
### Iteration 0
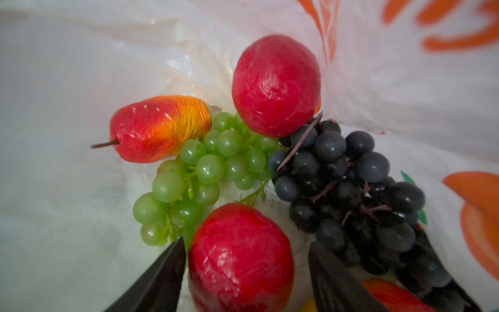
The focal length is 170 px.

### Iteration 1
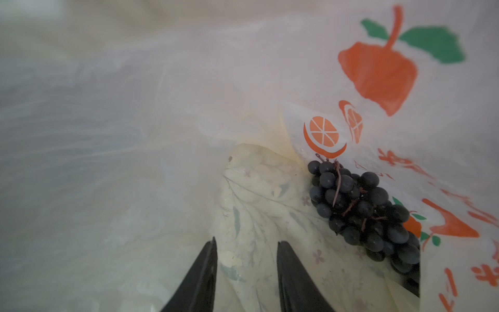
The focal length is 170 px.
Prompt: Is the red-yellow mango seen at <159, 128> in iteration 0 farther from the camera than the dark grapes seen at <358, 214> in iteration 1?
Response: no

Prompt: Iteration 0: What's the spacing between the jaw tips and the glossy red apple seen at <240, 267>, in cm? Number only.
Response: 2.4

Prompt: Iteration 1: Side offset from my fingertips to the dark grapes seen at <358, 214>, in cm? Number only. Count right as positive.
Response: 12.3

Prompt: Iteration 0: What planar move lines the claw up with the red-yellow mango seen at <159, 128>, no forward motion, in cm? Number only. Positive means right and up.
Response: [-6.0, 4.9]

